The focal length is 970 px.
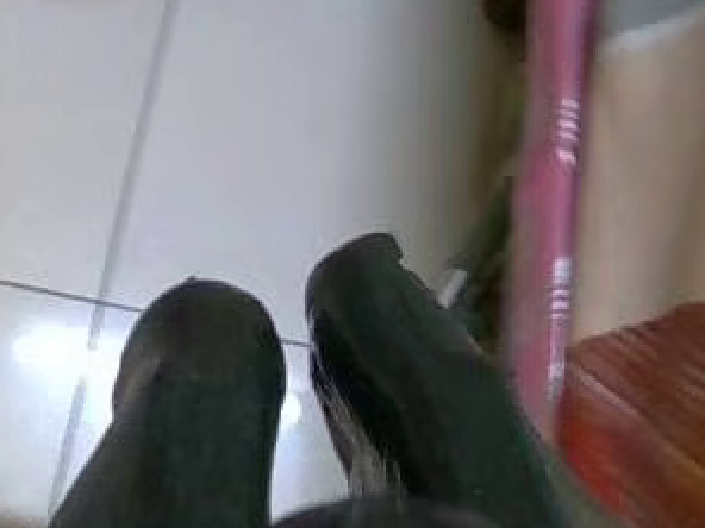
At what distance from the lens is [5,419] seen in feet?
2.472

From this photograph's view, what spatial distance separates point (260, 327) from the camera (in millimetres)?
90

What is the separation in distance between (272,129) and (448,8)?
22.6 centimetres

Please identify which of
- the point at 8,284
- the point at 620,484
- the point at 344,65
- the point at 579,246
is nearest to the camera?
the point at 620,484

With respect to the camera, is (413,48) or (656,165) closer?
(656,165)

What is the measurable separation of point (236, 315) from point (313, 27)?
34.72 inches

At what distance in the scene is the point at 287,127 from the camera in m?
0.898

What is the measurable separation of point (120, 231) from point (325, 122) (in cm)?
21.5

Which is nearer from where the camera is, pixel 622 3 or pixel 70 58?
pixel 622 3

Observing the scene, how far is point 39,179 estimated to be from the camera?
32.67 inches

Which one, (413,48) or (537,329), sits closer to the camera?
(537,329)

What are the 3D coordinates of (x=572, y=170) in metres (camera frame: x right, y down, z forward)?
(0.118, -0.051, 0.550)

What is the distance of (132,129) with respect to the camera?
86.4cm

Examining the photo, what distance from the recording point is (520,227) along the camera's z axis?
22.20 inches

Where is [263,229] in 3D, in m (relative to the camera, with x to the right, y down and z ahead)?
(-0.079, -0.031, 0.861)

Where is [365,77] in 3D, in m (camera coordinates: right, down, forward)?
(0.011, -0.176, 0.933)

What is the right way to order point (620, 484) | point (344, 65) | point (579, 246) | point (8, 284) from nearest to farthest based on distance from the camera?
1. point (620, 484)
2. point (579, 246)
3. point (8, 284)
4. point (344, 65)

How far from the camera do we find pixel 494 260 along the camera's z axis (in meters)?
0.759

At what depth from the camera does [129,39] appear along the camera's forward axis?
892 millimetres

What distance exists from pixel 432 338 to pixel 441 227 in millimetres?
816

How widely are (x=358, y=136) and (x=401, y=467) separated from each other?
84.6cm

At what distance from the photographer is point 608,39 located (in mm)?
559

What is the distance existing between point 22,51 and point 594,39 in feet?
1.724
